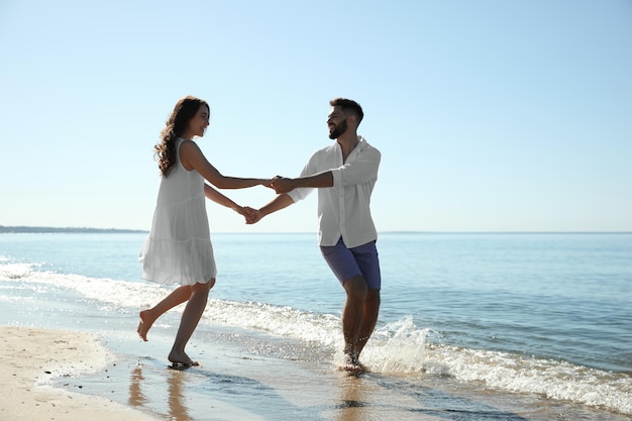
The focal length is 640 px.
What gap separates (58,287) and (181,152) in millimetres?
9302

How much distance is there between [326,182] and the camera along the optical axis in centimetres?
507

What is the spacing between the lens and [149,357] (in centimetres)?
518

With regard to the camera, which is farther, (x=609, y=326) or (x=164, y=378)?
(x=609, y=326)

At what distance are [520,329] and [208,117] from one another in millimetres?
5932

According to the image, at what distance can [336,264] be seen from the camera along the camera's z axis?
511 cm

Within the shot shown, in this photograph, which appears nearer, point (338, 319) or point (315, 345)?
point (315, 345)

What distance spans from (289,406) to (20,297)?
8098 mm

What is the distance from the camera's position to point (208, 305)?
391 inches

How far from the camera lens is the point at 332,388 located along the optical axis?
4297mm

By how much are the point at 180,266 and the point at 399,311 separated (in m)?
6.95

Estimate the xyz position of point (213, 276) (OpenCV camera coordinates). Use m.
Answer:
(-0.80, 0.51, 4.96)

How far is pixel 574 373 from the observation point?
558 cm

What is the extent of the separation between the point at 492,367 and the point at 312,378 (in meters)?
1.71

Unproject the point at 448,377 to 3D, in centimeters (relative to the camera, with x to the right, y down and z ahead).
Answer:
(105, 132, 506)

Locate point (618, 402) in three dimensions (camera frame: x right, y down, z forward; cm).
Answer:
(205, 130, 433)

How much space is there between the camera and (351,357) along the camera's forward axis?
16.7 ft

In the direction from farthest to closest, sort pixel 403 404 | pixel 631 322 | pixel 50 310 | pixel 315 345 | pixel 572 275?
pixel 572 275 > pixel 631 322 > pixel 50 310 > pixel 315 345 > pixel 403 404

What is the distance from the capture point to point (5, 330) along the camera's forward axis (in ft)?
19.5

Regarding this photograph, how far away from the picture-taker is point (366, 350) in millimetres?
5828

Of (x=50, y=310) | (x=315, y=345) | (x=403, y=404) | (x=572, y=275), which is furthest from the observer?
(x=572, y=275)

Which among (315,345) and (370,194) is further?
(315,345)

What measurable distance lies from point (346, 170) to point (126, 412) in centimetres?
254
